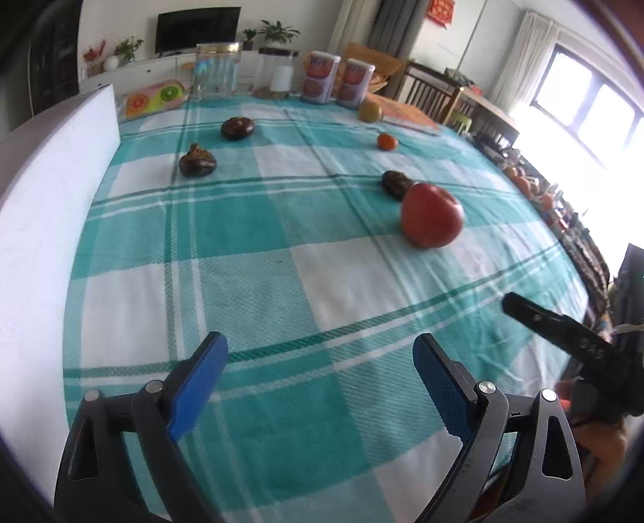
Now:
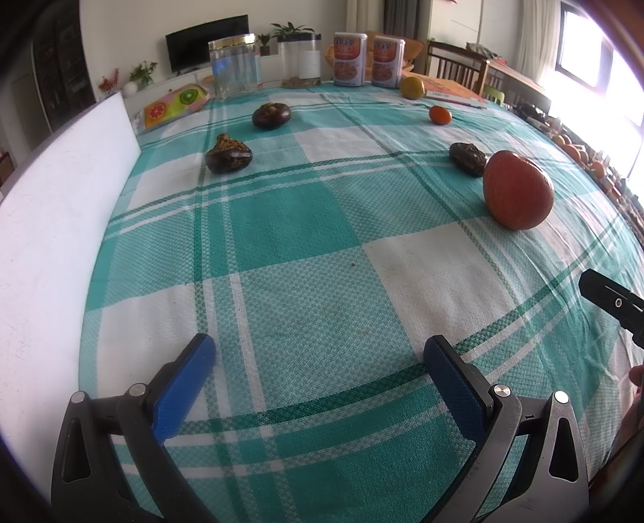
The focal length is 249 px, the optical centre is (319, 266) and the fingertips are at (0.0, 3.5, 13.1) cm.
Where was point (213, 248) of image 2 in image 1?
[180, 238]
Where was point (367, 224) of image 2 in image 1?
[296, 232]
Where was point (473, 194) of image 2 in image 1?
[393, 215]
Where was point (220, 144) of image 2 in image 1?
[192, 153]
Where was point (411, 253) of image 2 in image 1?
[325, 257]
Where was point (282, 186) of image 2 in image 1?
[236, 195]
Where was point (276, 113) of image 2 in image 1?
[242, 127]
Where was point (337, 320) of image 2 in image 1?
[264, 298]
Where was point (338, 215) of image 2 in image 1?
[275, 223]
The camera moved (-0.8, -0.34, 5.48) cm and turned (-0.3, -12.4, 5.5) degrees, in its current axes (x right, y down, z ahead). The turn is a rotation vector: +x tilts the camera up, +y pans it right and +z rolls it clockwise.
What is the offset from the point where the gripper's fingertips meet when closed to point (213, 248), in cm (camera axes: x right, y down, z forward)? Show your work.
In image 1: (180, 238)
Lens distortion: too large to triangulate
Depth ~ 14.7 cm
Right of the camera ~ -6.6 cm
Down from the camera ~ -1.2 cm
From the fingertips = (right, down, depth) - fingertips = (-6.6, -1.2, 14.7) - (0.0, 3.5, 13.1) = (-6.6, -4.7, 1.6) cm
Between the fingers? no
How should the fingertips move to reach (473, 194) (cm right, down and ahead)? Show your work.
In image 1: (393, 215)
Lens distortion: too large to triangulate
Depth ~ 18.6 cm
Right of the camera ~ 13.9 cm
Down from the camera ~ -6.5 cm
From the fingertips = (right, down, depth) - fingertips = (13.9, -6.5, 18.6) - (0.0, 3.5, 13.1) = (13.9, -10.0, 5.5) cm
Between the fingers? no
